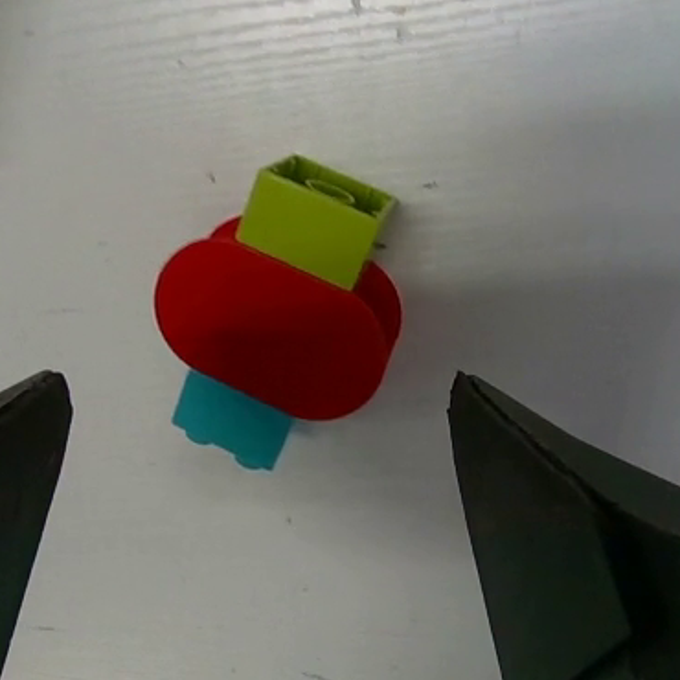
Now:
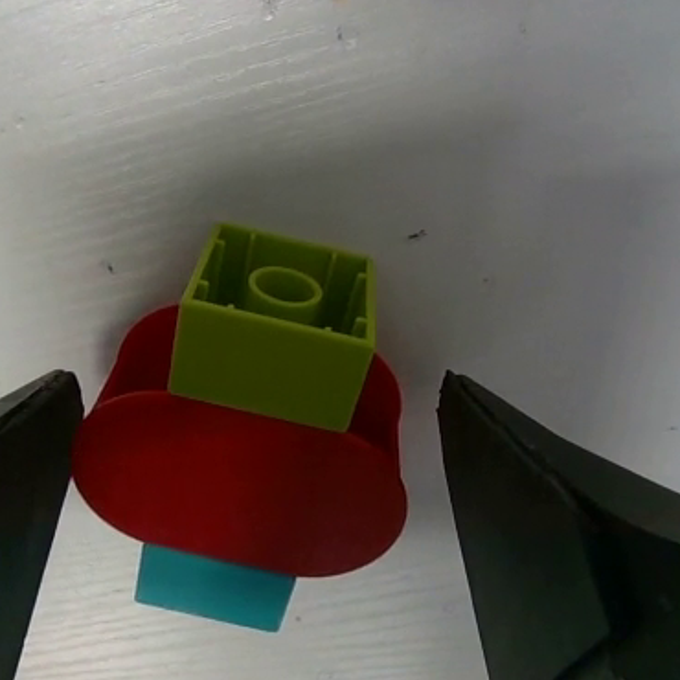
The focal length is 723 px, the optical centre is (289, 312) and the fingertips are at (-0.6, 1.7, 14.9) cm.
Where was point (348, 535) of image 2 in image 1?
[338, 382]
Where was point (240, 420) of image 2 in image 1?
[278, 268]
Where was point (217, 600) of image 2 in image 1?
[230, 431]
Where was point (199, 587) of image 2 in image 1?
[218, 417]
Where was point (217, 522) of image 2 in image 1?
[244, 355]
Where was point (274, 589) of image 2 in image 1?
[275, 425]
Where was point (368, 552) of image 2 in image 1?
[351, 401]
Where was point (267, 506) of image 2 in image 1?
[283, 345]
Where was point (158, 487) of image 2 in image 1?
[209, 318]
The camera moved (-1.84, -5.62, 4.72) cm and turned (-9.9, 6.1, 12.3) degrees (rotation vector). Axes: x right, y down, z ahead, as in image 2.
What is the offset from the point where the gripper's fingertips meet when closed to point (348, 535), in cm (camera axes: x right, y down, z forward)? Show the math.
Match in image 1: (338, 382)
Lens distortion: small
With the camera's turn undone = (338, 382) rotated by (9.9, -6.1, -12.3) degrees = (262, 254)
Parallax in y = 254 - 535 = -281 px
Pixels from centre = 254 - 312 = -58 px
Depth = (focal length * move down - pixels from centre * move ahead) / parallax = (723 * (-5.62) - (-58) * 4.72) / (-281) = (-4063.26 - (-273.76)) / (-281) = -3789.5 / (-281) = 13.5 cm
Right of the camera = (x - centre x) * depth / focal length = (348 - 289) * 13.5 / 723 = 1.1 cm
Down from the camera = (y - centre y) * depth / focal length = (535 - 312) * 13.5 / 723 = 4.2 cm
Offset = (right, down, depth) - fingertips = (1.1, 4.2, 13.5) - (-0.6, 1.7, 14.9) = (1.7, 2.5, -1.4) cm
Between the fingers? maybe
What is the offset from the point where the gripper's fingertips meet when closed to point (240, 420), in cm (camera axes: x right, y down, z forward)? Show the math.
Match in image 1: (278, 268)
Lens distortion: small
With the camera's turn undone = (278, 268) rotated by (9.9, -6.1, -12.3) degrees = (177, 152)
Parallax in y = 152 - 420 = -268 px
Pixels from centre = 152 - 312 = -160 px
Depth = (focal length * move down - pixels from centre * move ahead) / parallax = (723 * (-5.62) - (-160) * 4.72) / (-268) = (-4063.26 - (-755.2)) / (-268) = -3308.06 / (-268) = 12.3 cm
Right of the camera = (x - centre x) * depth / focal length = (240 - 289) * 12.3 / 723 = -0.8 cm
Down from the camera = (y - centre y) * depth / focal length = (420 - 312) * 12.3 / 723 = 1.8 cm
Offset = (right, down, depth) - fingertips = (-0.8, 1.8, 12.3) - (-0.6, 1.7, 14.9) = (-0.2, 0.1, -2.6) cm
Between the fingers? no
